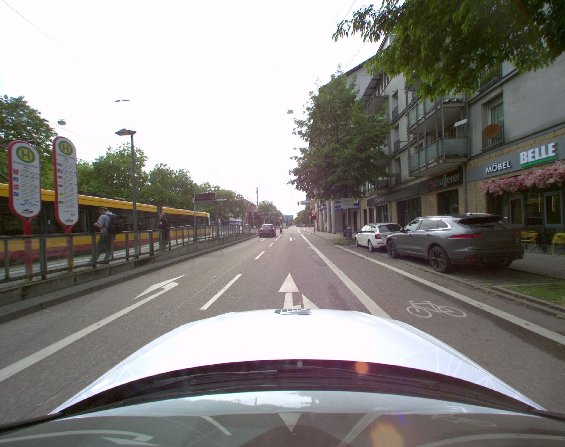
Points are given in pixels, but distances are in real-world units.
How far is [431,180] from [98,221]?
16440mm

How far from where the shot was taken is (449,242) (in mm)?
5914

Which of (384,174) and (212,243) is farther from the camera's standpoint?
(384,174)

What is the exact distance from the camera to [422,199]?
48.8 feet

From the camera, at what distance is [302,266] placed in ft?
26.2

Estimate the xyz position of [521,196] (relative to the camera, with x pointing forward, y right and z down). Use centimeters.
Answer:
(874, 979, -110)

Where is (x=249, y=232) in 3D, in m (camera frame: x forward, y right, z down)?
(27.57, -4.05, 1.13)

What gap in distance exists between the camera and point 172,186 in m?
61.7

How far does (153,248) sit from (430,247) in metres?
11.1

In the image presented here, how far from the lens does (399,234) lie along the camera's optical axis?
27.6 ft

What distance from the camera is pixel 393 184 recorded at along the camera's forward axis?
19.3 metres

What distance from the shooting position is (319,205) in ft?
129

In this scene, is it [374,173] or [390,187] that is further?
[390,187]

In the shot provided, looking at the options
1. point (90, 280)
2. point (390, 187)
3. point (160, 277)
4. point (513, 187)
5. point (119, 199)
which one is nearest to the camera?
point (90, 280)

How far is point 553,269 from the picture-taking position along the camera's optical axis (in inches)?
215

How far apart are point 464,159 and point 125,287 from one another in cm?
1489

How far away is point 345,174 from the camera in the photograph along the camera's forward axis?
1416cm

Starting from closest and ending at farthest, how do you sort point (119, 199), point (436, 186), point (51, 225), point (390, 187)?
point (51, 225)
point (436, 186)
point (119, 199)
point (390, 187)

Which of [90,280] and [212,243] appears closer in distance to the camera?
[90,280]

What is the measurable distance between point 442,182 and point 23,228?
55.2 ft

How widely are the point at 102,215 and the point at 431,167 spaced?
15077mm

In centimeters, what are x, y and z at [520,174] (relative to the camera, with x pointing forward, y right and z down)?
(822, 916, -184)

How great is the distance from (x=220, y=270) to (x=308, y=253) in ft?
16.9
